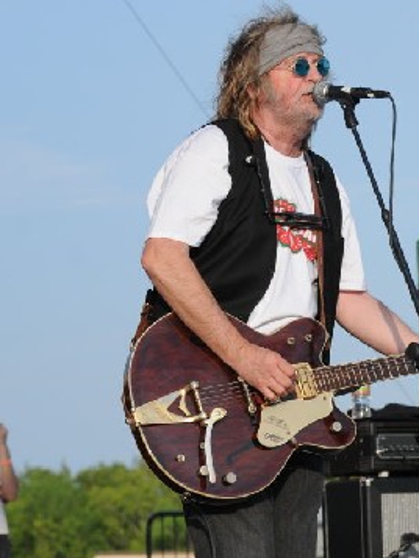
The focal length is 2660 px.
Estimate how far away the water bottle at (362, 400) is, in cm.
1310.7
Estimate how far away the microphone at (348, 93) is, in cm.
752.6
